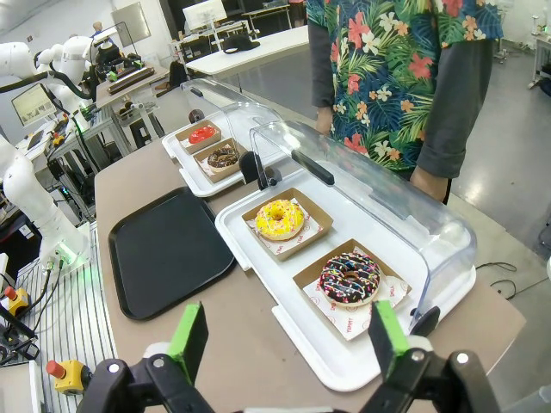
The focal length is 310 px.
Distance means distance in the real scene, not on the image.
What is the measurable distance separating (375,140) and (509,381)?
1.050 metres

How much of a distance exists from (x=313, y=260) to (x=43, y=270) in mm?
864

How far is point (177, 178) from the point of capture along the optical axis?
85.0cm

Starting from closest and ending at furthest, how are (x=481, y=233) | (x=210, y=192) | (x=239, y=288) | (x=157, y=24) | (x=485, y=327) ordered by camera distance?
1. (x=485, y=327)
2. (x=239, y=288)
3. (x=210, y=192)
4. (x=481, y=233)
5. (x=157, y=24)

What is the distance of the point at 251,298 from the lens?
530mm

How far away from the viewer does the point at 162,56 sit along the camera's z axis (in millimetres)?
4957

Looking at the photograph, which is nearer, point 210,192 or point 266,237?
point 266,237

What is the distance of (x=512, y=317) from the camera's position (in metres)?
0.329

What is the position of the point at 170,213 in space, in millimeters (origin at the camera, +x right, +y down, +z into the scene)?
(-244, -7, 738)

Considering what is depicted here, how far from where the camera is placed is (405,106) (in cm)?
51.7

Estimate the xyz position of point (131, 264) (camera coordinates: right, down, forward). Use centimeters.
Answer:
(-30.7, 10.6, 64.2)

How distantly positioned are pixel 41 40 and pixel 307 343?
6194 millimetres

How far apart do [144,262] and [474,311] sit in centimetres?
62.1

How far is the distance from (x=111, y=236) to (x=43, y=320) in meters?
0.318

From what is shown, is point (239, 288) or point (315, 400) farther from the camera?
point (239, 288)

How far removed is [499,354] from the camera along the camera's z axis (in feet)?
0.995

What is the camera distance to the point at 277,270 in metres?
0.529

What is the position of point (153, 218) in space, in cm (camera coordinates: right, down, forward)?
(-28.9, 0.4, 74.3)

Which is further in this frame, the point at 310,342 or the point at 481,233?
the point at 481,233

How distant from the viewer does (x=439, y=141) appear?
0.474 meters

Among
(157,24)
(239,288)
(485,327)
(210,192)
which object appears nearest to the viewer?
(485,327)

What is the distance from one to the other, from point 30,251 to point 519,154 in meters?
3.155

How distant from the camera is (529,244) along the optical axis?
119.5 cm
